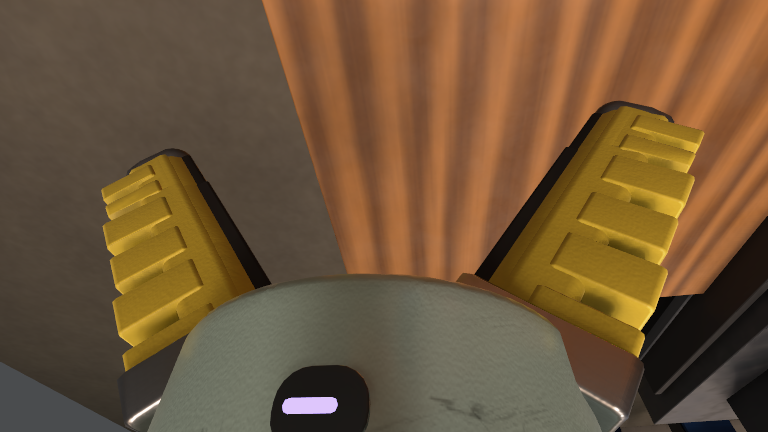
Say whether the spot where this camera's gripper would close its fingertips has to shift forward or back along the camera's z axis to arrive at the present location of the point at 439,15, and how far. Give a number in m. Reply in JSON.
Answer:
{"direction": "forward", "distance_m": 0.177}

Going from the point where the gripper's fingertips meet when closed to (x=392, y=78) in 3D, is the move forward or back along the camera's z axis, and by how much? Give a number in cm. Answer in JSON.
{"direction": "forward", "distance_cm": 21.1}

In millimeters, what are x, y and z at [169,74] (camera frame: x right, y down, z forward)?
(-680, -448, 1199)

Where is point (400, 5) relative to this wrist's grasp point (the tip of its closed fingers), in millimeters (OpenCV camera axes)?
(12, -146, 171)

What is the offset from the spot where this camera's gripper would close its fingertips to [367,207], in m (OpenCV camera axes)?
(-0.020, 0.005, 0.317)

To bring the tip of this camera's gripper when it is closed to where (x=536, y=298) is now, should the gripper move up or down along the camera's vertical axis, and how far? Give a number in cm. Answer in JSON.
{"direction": "down", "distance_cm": 2.8}

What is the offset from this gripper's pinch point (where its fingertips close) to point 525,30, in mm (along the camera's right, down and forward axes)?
(113, -134, 186)

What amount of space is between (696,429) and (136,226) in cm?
289.2

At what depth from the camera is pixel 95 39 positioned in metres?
1.12

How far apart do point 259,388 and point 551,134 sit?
1.281 feet

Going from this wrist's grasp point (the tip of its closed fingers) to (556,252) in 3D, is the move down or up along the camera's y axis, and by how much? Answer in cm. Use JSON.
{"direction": "down", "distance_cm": 2.1}

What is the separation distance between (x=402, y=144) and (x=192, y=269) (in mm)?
317

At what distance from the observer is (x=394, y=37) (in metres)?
0.30

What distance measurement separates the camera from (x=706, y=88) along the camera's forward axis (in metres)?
0.34

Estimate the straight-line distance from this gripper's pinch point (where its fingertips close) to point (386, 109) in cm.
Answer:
24.6

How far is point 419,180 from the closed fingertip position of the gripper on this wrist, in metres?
0.29

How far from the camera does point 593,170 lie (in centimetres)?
8.0

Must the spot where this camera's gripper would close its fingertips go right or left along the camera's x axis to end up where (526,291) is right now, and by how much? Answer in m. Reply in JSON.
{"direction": "right", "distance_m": 0.023}

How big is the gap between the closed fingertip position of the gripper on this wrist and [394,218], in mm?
332

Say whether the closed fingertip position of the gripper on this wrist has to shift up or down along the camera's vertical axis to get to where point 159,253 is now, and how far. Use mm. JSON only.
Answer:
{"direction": "down", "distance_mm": 23}
